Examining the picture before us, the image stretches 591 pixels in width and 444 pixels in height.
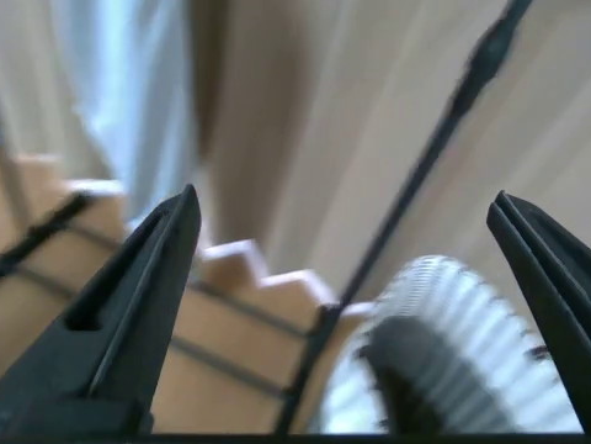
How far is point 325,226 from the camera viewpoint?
104.6 centimetres

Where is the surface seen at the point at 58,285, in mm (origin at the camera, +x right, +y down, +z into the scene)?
(-577, 155, 1002)

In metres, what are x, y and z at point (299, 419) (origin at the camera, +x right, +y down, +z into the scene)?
(0.011, 0.443, 0.890)

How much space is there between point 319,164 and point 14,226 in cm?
83.1

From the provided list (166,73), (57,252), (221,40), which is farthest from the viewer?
(57,252)

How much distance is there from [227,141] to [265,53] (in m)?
0.235

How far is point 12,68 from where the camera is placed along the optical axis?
103.8cm

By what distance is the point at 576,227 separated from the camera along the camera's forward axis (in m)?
0.789

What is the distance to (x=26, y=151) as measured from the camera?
4.094 ft

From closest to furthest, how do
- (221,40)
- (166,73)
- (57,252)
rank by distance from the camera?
(166,73) → (221,40) → (57,252)

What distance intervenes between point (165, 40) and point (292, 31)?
0.441 meters

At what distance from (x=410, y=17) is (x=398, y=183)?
0.337 meters

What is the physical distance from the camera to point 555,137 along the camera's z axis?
2.351 ft

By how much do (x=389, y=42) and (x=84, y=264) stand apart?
0.905 m

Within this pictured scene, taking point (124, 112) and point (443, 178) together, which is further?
point (443, 178)

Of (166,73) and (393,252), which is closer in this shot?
(166,73)

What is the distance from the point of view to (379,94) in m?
0.766

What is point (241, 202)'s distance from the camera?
41.85 inches

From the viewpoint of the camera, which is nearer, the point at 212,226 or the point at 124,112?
the point at 124,112

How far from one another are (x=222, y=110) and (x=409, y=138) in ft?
1.331

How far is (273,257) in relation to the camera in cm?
118.9

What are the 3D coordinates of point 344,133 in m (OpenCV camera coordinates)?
(0.105, -0.186, 0.844)

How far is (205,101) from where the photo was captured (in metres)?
0.874
